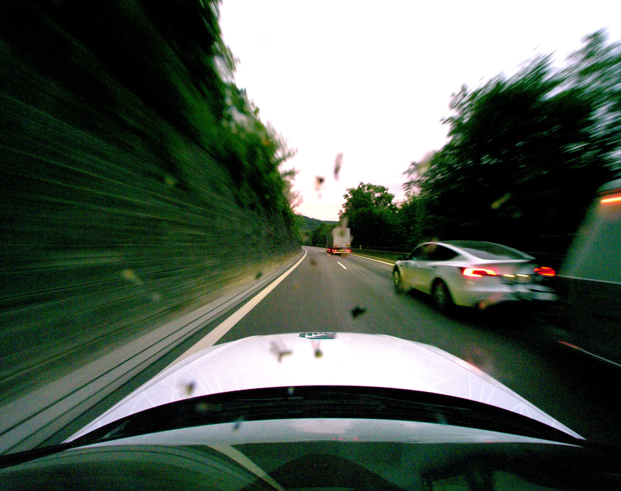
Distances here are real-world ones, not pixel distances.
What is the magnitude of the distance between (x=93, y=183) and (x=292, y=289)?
5.70m

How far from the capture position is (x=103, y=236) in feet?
11.6

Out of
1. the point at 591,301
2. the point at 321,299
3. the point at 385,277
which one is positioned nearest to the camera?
the point at 591,301

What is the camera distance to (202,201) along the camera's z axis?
710 centimetres

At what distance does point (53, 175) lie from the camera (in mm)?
3059

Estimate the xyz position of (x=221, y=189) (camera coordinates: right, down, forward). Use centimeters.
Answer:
(-352, -204, 879)

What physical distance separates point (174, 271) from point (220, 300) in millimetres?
1737

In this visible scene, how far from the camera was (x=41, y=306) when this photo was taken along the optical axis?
8.57 feet

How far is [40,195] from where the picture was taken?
285cm

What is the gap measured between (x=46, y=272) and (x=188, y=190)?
13.7 feet

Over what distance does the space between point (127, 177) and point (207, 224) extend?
110 inches

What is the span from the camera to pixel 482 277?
3953mm

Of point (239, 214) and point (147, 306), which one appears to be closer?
point (147, 306)

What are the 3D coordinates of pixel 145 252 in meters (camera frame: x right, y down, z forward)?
(-3.17, 0.16, 4.35)

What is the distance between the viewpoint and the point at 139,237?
4.31 meters

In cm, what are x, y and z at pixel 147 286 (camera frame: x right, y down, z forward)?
(-298, 75, 414)

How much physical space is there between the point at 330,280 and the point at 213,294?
16.6 ft

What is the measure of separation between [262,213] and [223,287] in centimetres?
898

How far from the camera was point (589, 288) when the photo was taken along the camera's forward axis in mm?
2730

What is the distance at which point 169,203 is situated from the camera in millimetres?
5495

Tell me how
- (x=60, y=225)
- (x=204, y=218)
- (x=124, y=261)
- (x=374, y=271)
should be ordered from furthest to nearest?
(x=374, y=271) > (x=204, y=218) > (x=124, y=261) > (x=60, y=225)

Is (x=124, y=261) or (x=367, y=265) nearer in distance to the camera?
(x=124, y=261)

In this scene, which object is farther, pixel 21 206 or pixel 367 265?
pixel 367 265
